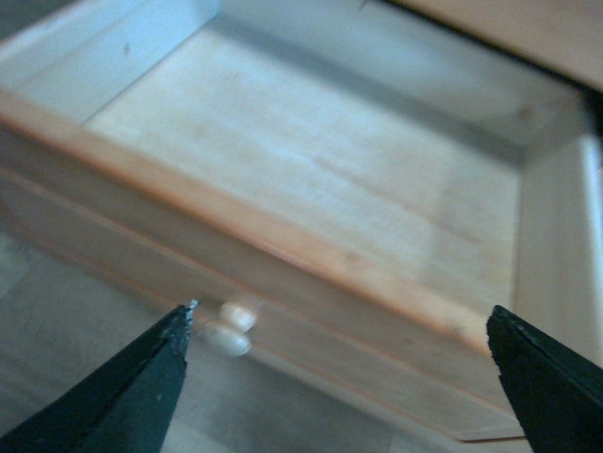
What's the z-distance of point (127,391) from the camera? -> 6.9cm
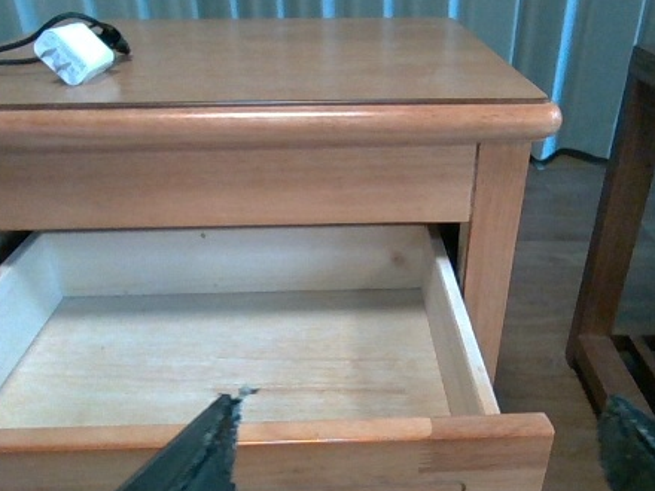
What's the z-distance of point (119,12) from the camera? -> 157.7cm
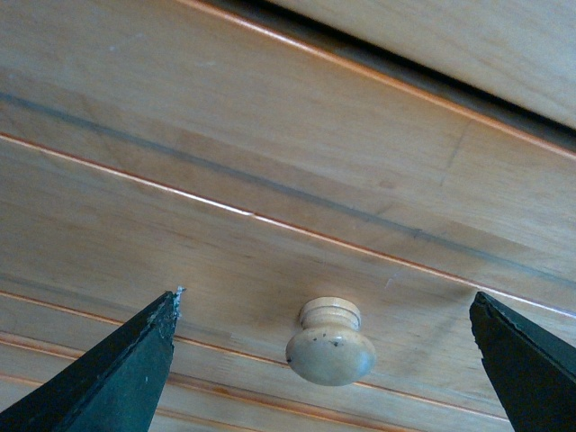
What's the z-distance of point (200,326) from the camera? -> 12.6cm
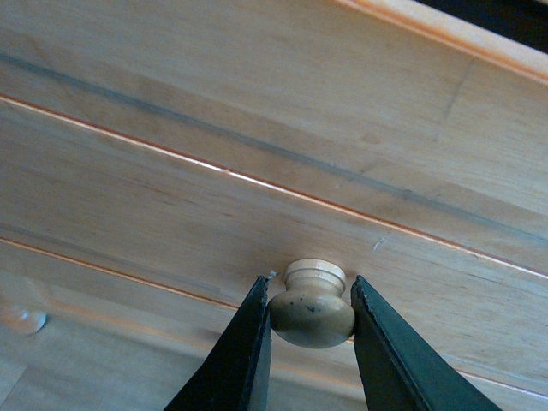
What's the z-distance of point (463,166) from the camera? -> 6.8cm
